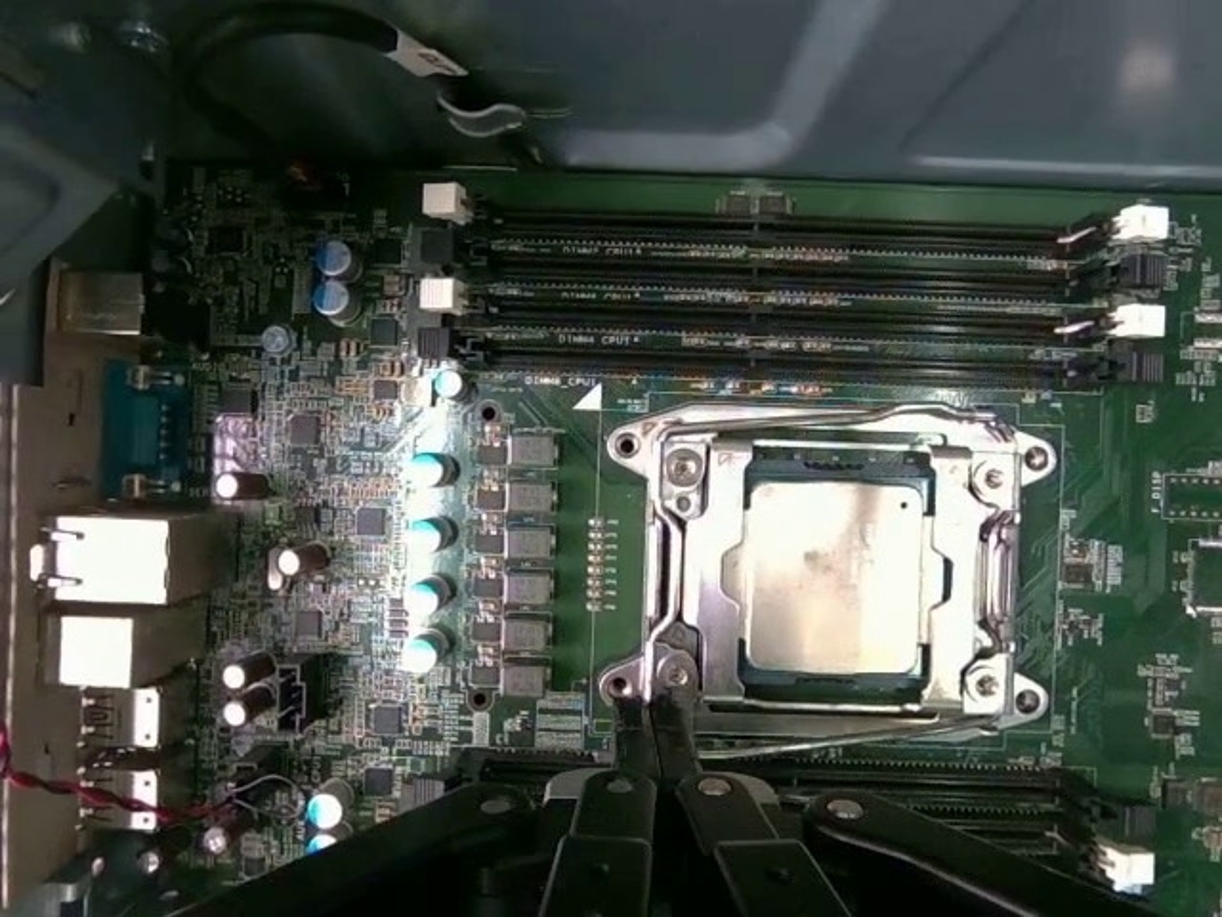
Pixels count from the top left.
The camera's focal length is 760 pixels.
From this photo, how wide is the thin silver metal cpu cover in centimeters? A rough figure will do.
4
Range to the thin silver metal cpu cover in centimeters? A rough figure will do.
17
